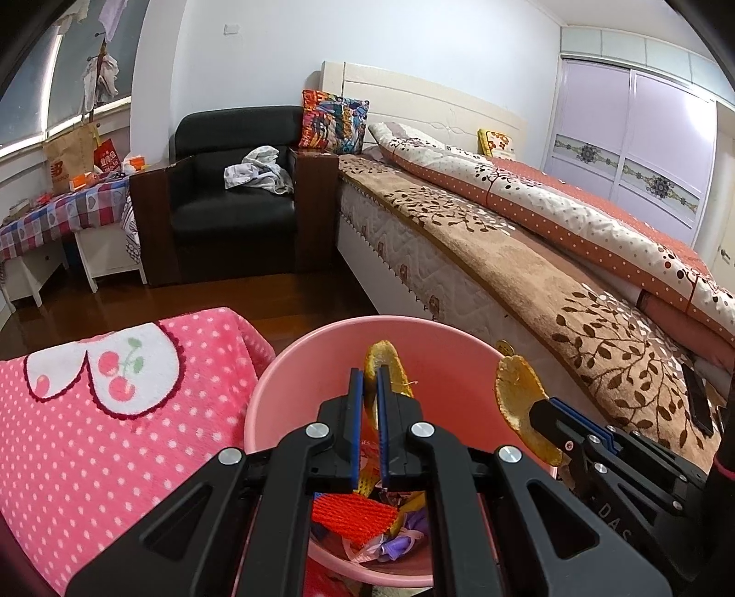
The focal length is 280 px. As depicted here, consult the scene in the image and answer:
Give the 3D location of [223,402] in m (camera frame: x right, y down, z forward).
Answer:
(-0.112, 0.078, 0.189)

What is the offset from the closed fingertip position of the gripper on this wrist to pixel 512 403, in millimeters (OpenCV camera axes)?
(85, 25, 14)

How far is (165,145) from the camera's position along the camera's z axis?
114.8cm

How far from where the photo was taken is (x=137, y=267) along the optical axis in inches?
39.27

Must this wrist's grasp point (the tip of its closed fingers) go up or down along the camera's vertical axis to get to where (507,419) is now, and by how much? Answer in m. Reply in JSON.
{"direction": "down", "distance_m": 0.035}

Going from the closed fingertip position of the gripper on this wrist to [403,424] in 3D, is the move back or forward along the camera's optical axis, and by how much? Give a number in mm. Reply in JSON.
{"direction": "back", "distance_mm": 44}

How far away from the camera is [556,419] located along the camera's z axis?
0.120 meters

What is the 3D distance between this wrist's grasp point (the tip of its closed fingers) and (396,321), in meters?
0.135

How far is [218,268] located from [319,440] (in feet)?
4.067

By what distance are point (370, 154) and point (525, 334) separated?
1.375 meters

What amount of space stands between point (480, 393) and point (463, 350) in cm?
4.8

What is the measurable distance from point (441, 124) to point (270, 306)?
1649mm

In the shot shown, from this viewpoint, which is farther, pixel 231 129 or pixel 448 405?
pixel 231 129

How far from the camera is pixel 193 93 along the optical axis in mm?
1097

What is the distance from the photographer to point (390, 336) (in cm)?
26.4

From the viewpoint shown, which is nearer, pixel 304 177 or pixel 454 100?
pixel 304 177

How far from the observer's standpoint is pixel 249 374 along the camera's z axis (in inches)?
9.43

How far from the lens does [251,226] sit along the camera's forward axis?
1047 mm

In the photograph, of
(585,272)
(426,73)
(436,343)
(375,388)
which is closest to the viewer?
(375,388)

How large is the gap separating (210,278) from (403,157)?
100.7 cm

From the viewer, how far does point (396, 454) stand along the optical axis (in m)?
0.073

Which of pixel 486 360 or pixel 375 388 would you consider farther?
pixel 486 360

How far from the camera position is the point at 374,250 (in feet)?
3.072

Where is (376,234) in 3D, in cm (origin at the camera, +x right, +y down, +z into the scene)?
(2.7, -22.1, 89.9)

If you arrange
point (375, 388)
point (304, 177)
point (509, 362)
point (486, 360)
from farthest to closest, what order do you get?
1. point (304, 177)
2. point (486, 360)
3. point (509, 362)
4. point (375, 388)

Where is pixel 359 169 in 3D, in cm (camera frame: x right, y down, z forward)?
(-3.9, -56.0, 109.8)

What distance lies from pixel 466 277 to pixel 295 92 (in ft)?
5.330
